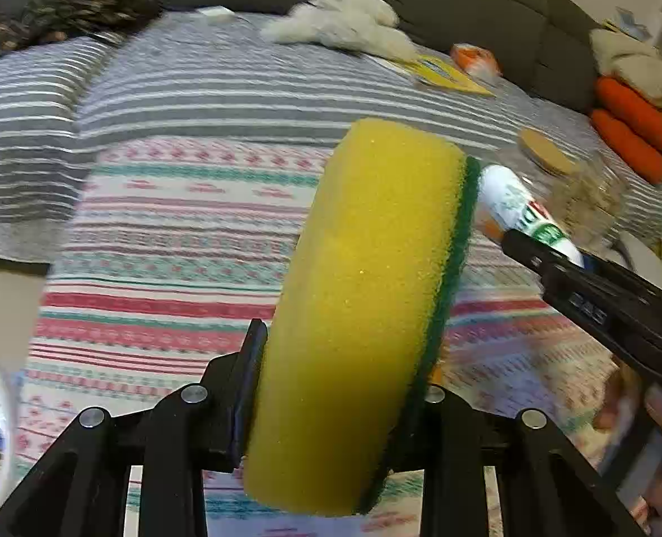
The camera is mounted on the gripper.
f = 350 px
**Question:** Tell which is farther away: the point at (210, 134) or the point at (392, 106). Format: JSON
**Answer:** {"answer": "point at (392, 106)"}

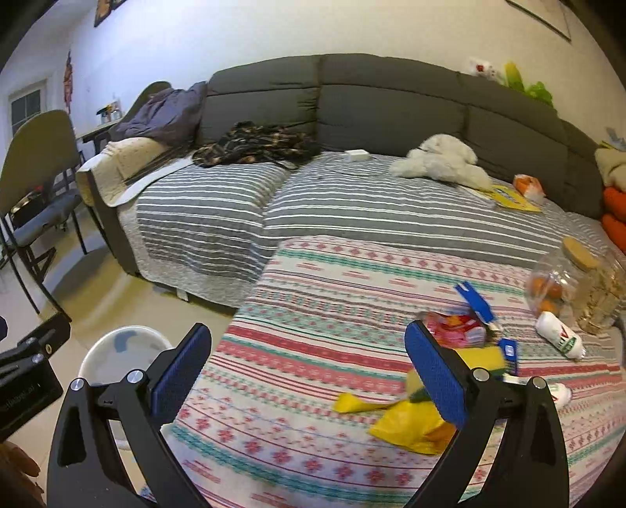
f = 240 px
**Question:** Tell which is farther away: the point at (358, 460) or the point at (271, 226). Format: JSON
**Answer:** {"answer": "point at (271, 226)"}

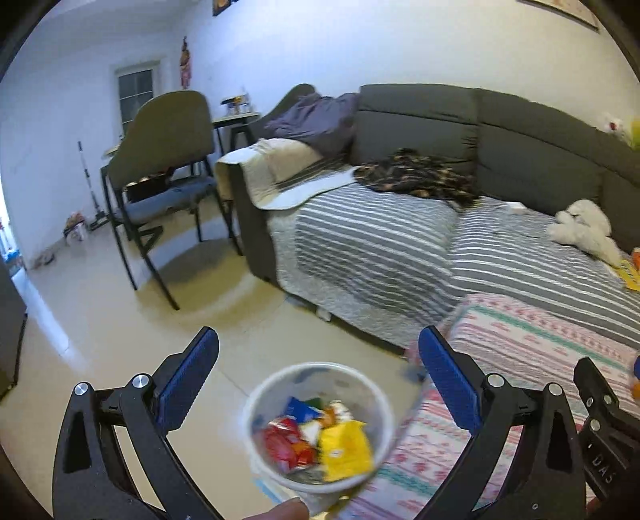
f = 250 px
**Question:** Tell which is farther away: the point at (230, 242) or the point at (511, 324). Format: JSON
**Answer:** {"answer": "point at (230, 242)"}

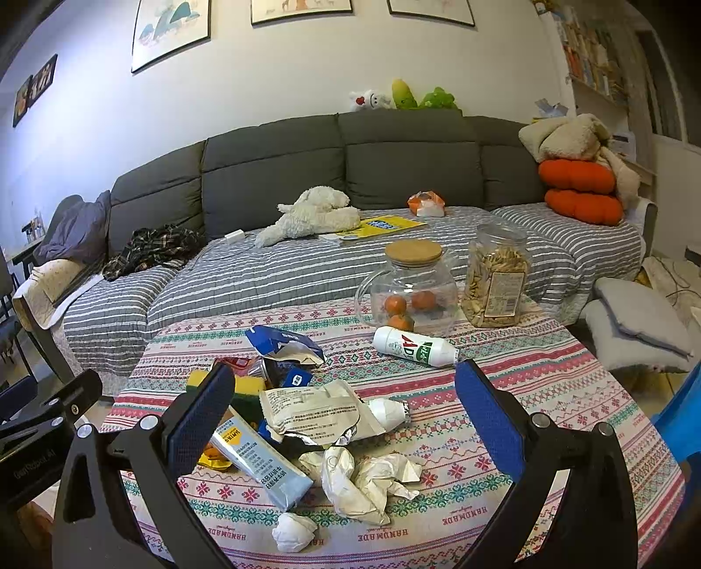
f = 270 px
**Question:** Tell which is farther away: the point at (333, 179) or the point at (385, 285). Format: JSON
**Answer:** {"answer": "point at (333, 179)"}

